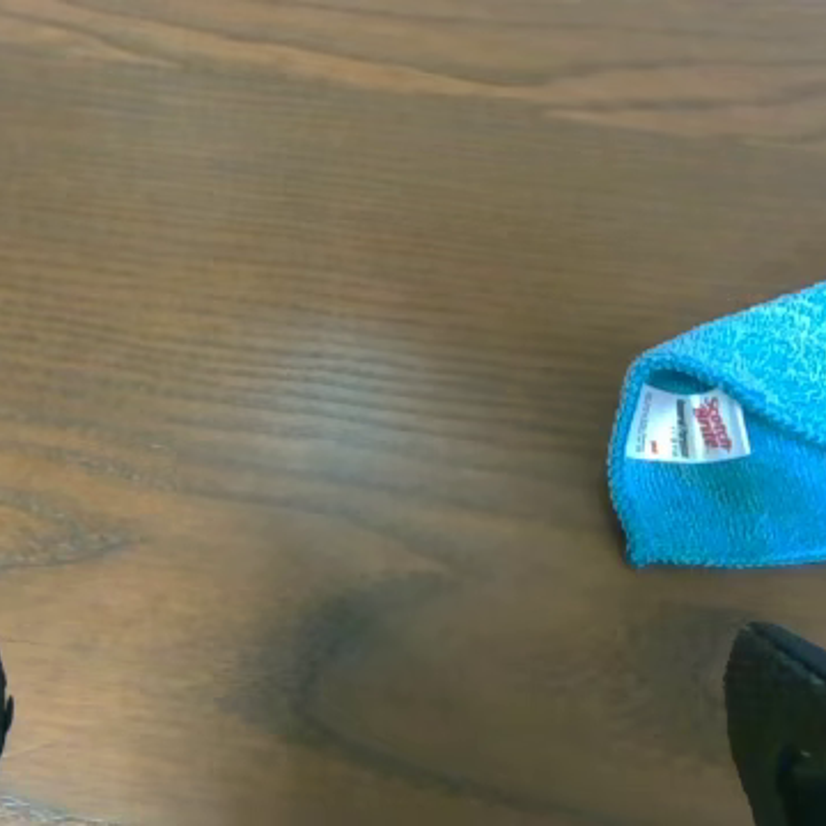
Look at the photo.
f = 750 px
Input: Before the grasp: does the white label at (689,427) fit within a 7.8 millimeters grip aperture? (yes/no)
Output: no
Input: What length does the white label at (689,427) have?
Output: roughly 29 millimeters
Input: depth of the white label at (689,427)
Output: roughly 201 millimeters
